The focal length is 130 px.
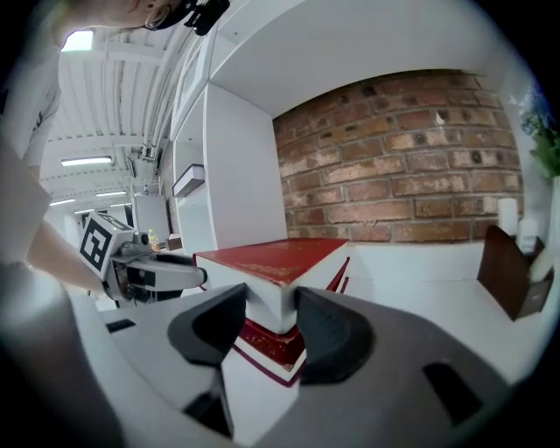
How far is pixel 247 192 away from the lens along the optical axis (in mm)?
280

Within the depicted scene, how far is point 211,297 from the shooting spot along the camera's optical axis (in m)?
0.07

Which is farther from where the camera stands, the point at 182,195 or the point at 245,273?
the point at 182,195

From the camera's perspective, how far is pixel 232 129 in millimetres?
247

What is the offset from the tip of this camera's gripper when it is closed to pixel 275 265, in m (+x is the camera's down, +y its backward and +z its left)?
(-0.015, -0.011, -0.007)

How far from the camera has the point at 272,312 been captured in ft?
0.30

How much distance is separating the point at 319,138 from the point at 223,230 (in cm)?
38.3

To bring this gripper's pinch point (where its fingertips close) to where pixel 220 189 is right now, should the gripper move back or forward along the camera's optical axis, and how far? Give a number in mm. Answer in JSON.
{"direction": "forward", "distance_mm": 125}

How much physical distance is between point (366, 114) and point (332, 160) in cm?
16.9

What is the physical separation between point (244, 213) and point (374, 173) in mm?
345

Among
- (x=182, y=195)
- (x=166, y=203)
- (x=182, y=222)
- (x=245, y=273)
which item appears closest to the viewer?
(x=245, y=273)

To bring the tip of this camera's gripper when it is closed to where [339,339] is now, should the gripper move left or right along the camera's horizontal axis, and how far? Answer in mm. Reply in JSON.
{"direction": "right", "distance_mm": 39}

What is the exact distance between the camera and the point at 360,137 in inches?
11.41

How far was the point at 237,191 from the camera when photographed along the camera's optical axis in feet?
0.86

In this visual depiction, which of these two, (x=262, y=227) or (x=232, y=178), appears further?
(x=262, y=227)

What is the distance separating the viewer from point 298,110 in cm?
37.7

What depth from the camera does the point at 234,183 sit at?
0.831 ft

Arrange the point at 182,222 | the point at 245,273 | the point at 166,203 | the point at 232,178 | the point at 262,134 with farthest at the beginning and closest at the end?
the point at 166,203 → the point at 182,222 → the point at 262,134 → the point at 232,178 → the point at 245,273

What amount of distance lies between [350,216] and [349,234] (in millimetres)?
51

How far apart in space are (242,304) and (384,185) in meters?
0.39

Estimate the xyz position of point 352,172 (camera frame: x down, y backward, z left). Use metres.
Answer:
(-0.140, -0.324, -0.213)

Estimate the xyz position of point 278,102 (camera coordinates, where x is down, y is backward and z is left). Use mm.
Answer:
(-349, -305, -9)

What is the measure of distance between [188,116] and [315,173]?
1.349ft

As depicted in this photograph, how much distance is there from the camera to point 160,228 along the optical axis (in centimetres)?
175.6

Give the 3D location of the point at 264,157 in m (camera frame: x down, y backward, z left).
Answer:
(-0.172, -0.327, 0.028)

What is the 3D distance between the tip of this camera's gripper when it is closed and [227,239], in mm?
159

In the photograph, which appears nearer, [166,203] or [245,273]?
[245,273]
